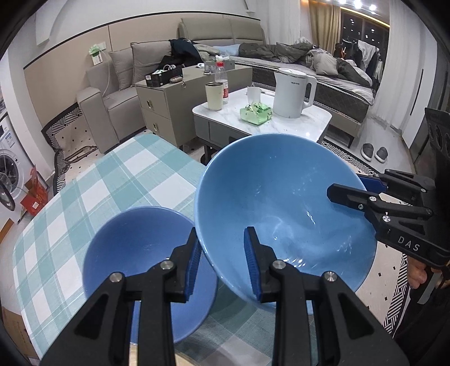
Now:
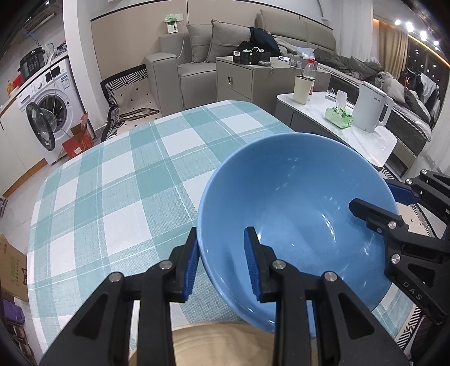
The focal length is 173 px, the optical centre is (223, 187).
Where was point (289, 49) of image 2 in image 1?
[211, 52]
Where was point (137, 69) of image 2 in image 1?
[72, 108]
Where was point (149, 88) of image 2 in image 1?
[86, 124]
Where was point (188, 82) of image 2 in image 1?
[117, 113]
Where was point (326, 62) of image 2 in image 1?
[252, 54]
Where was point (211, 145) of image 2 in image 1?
[114, 194]
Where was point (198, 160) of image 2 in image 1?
[105, 212]
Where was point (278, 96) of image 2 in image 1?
[194, 109]
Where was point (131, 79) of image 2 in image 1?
[68, 120]
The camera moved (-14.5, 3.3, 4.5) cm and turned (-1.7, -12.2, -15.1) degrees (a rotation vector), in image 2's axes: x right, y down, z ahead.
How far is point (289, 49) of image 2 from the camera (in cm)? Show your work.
Match in image 1: (211, 52)
Lens distortion: too large to triangulate
Estimated depth: about 120.0 cm
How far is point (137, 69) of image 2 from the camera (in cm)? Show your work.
Match in image 1: (72, 108)
Lens distortion: too large to triangulate
Estimated depth: about 137.5 cm
